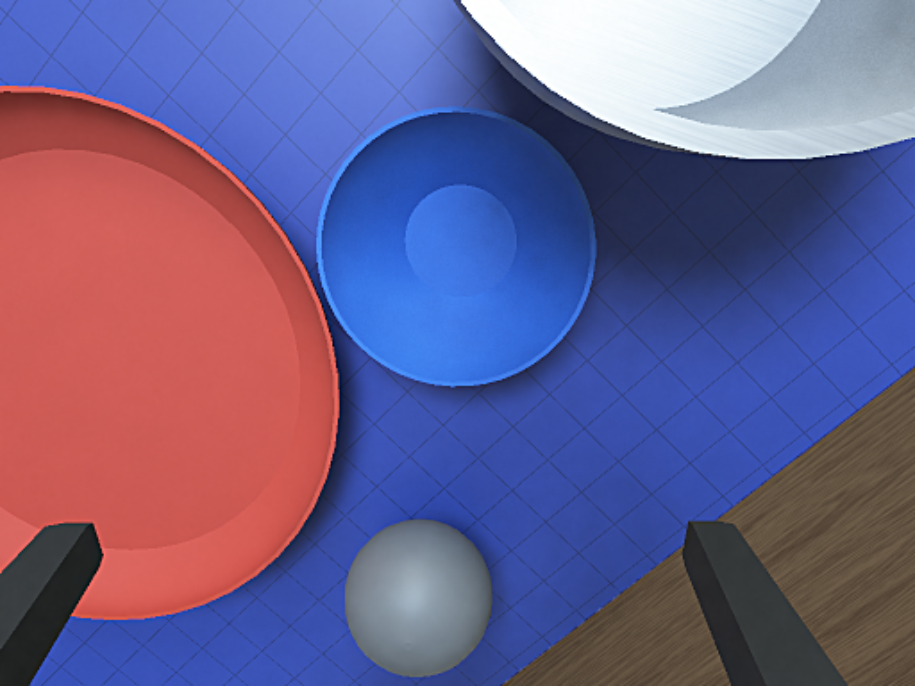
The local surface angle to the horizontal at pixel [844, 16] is 82°.
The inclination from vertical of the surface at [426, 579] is 41°.
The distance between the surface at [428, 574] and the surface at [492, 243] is 12.0 centimetres.
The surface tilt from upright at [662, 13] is 90°.
